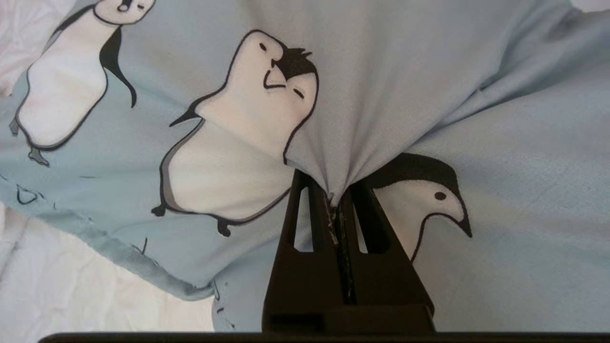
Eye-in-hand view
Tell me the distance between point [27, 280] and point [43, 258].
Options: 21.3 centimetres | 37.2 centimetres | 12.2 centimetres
12.2 centimetres
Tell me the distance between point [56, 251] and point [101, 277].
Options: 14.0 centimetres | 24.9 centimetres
24.9 centimetres
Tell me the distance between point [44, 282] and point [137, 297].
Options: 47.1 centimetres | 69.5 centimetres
47.1 centimetres
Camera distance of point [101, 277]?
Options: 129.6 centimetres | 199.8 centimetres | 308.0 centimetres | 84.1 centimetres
84.1 centimetres
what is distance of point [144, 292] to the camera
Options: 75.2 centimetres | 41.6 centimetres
75.2 centimetres
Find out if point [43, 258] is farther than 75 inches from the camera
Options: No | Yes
No
